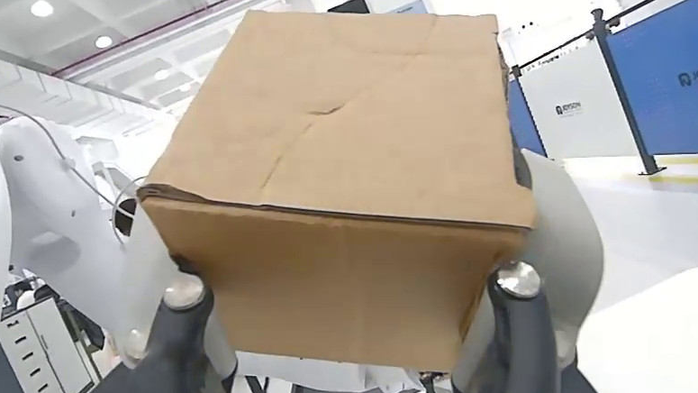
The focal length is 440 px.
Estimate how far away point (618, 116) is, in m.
2.880
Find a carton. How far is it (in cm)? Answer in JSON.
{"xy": [344, 187], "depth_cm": 8.8}
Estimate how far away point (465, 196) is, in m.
0.086
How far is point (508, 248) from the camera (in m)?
0.084
